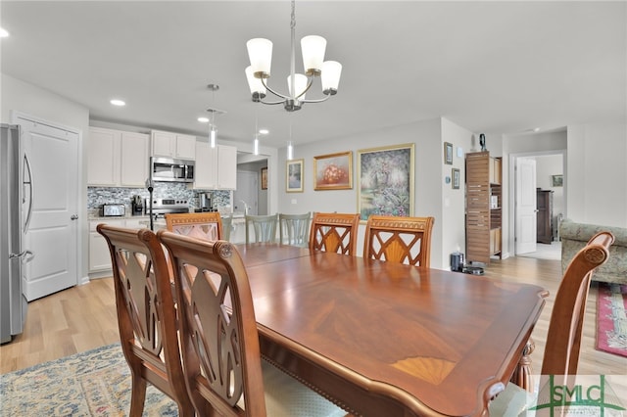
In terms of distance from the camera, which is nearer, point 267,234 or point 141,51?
point 141,51

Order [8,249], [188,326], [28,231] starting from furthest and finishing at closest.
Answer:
[28,231] > [8,249] > [188,326]

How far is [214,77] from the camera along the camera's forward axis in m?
2.95

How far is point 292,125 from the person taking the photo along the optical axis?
4871 millimetres

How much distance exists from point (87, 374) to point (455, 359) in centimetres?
232

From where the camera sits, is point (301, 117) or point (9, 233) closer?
point (9, 233)

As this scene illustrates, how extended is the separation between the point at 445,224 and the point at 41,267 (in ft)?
17.1

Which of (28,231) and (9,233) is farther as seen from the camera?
(28,231)

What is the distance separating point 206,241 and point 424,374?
1.87 ft

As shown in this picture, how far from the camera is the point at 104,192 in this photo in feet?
15.0

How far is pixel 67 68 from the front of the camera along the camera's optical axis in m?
2.76

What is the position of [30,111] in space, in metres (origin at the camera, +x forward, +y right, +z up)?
(3.18, -3.03, 1.05)

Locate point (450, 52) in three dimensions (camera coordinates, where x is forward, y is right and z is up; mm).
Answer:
(2465, 1136, 1299)

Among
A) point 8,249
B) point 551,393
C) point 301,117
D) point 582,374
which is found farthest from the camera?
point 301,117

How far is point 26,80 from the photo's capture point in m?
3.07

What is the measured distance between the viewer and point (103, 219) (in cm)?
417

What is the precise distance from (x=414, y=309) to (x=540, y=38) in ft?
8.11

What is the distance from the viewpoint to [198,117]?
4348 millimetres

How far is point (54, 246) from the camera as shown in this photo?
354 cm

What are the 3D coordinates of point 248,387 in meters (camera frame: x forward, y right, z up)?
(0.72, -0.16, -0.43)

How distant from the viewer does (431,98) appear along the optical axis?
11.7 feet

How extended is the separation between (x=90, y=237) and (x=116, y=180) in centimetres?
88

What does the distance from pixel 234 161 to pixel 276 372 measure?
5.07m
